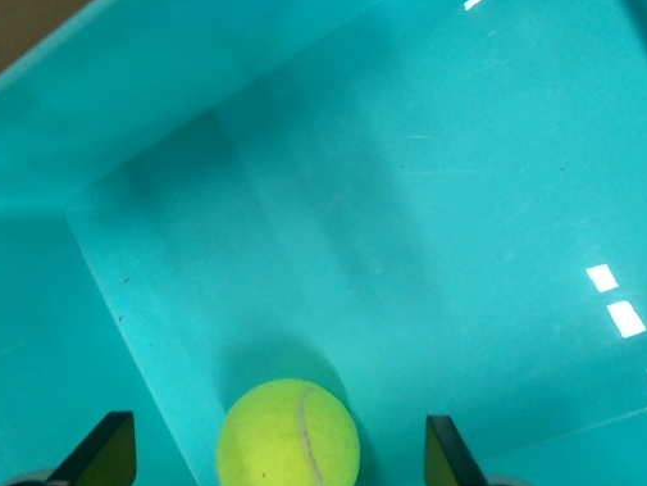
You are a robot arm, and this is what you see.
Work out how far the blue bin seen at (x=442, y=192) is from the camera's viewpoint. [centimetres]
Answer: 22.4 centimetres or so.
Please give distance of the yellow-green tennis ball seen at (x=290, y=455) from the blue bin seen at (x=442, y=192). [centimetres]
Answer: Approximately 13.1 centimetres.
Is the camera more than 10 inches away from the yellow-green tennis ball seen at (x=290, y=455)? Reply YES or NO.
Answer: NO.
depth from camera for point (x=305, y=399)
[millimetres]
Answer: Around 218 millimetres.
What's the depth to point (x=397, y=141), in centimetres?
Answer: Somewhere near 22.6 centimetres.
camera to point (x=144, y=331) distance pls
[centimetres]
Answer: That's 27.4 centimetres.
